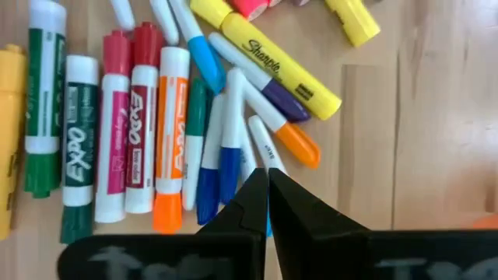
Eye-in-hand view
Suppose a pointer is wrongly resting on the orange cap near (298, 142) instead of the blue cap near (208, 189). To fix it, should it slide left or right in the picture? left
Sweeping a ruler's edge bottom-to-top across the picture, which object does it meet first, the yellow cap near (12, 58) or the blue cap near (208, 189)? the blue cap
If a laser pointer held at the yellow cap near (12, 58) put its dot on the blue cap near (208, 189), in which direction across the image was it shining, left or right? right
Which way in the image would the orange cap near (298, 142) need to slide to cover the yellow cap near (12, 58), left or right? left
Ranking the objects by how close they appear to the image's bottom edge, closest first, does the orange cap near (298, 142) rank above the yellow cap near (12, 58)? yes
